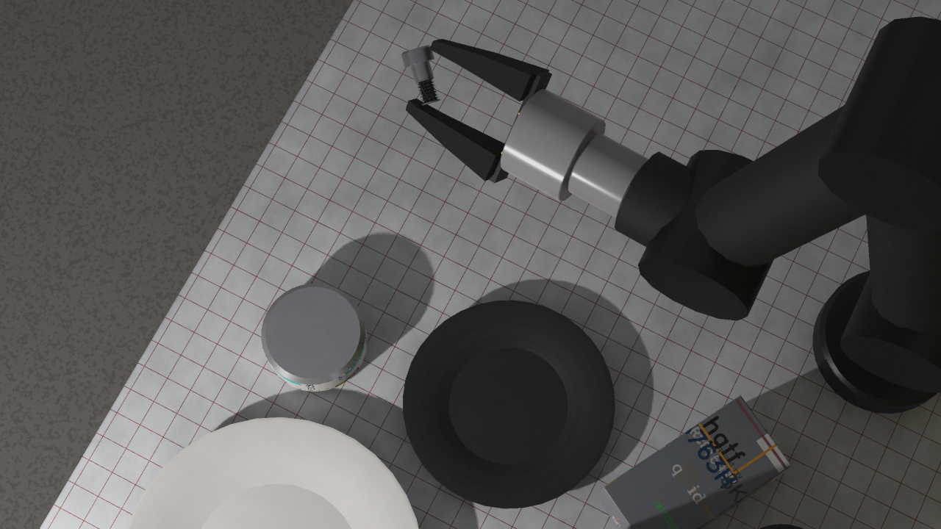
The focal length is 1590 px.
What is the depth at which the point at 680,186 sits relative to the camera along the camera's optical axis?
1.17 meters

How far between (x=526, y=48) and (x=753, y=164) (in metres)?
0.37

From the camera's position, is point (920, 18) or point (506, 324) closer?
point (920, 18)

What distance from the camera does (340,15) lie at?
2.18 m

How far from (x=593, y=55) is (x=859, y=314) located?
1.159 ft

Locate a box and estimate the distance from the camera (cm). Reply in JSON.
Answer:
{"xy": [697, 474], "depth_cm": 123.4}

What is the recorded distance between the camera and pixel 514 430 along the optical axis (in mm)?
1297

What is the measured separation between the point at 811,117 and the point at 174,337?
57.8 centimetres

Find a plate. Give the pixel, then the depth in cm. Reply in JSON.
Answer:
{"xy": [509, 404], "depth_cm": 130.4}

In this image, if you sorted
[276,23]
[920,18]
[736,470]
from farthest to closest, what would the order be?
[276,23] → [736,470] → [920,18]

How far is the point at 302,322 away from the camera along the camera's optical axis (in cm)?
129.2

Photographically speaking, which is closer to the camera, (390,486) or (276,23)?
(390,486)

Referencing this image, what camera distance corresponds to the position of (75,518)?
1.28m

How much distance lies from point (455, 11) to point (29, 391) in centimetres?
90.8

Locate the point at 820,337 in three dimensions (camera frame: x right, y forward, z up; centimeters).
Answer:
(28.5, 129.2, -6.0)

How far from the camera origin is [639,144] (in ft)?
4.51

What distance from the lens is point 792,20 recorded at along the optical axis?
4.624ft

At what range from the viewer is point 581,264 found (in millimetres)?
1343

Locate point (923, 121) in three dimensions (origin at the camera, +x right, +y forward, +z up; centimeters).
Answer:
(25.9, 90.7, 8.2)
